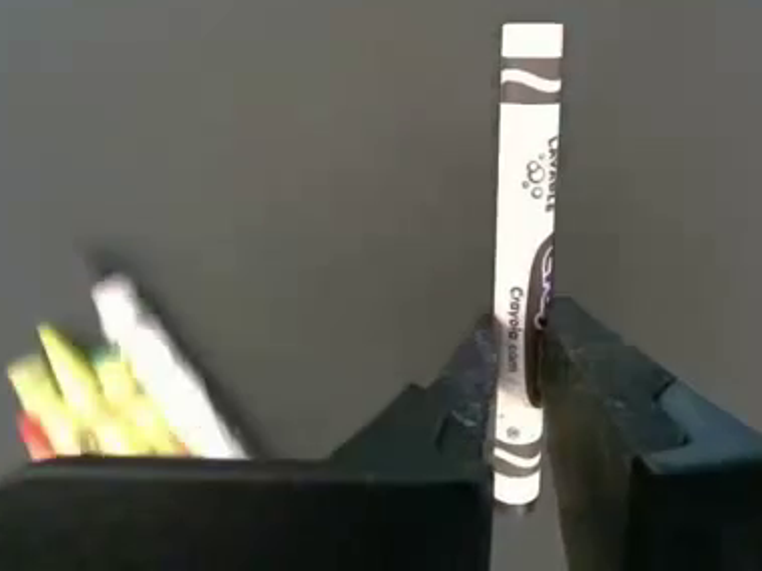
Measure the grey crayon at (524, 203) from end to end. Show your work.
True size ≈ 6.9 cm
Endpoints: (511, 505), (533, 23)
Size in pixels = √((533 − 511)² + (505 − 23)²) = 483 px
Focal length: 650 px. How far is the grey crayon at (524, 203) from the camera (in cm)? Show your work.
Depth = focal length × true size / size in pixels = 650 × 6.9 / 483 = 9.3 cm
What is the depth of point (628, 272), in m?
0.150
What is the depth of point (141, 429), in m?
0.148
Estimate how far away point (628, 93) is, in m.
0.147
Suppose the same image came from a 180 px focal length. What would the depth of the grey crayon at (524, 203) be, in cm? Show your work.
Depth = focal length × true size / size in pixels = 180 × 6.9 / 483 = 2.6 cm
